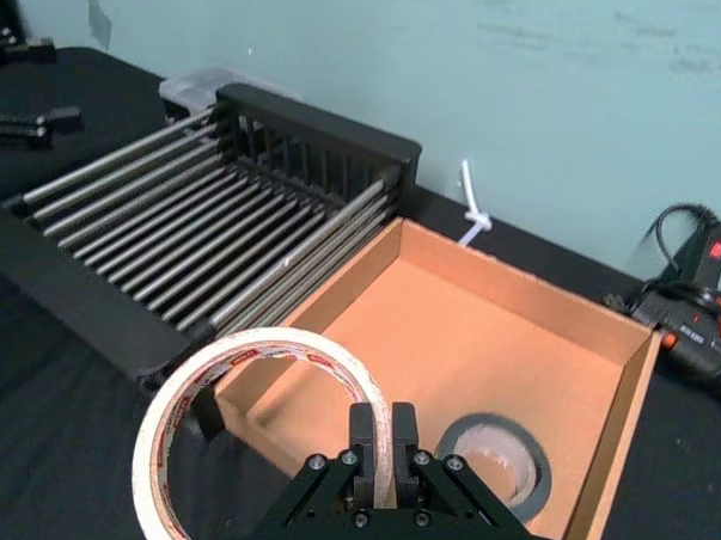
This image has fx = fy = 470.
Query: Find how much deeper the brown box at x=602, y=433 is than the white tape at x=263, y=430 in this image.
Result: around 3.8 cm
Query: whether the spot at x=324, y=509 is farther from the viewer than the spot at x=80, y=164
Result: no
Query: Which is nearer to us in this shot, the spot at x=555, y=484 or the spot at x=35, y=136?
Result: the spot at x=555, y=484
